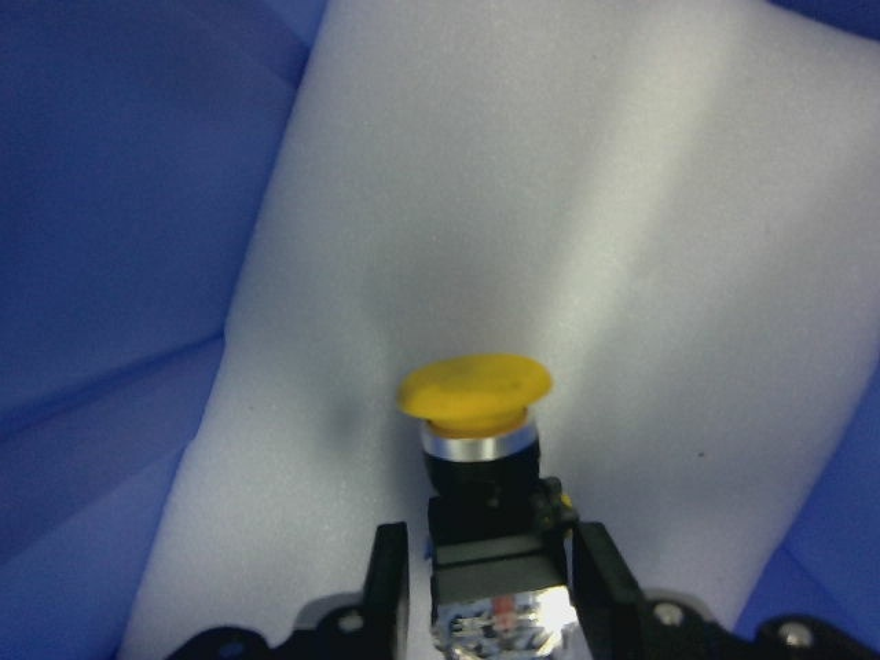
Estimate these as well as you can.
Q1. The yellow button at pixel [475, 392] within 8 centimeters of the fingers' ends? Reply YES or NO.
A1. YES

